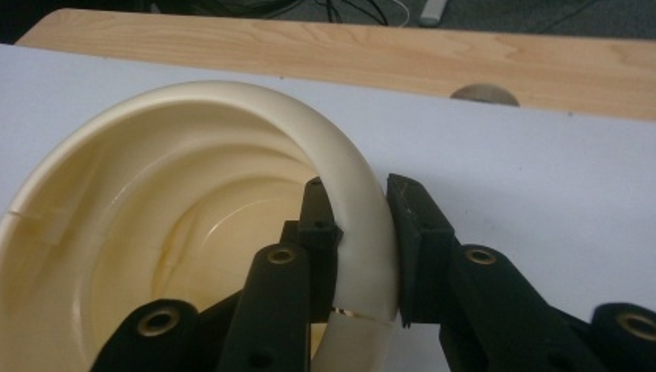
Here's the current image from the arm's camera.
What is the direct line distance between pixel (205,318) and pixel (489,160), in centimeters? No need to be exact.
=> About 19 cm, straight-line.
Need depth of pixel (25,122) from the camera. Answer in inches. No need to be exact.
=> Pixel (25,122) sits about 12 in away.
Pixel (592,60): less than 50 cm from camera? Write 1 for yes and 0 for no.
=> 1
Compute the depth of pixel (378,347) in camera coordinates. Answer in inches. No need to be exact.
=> It's about 3 in away.
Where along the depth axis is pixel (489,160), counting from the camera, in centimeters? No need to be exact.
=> 20 cm.
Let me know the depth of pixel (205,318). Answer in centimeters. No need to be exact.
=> Looks like 6 cm.
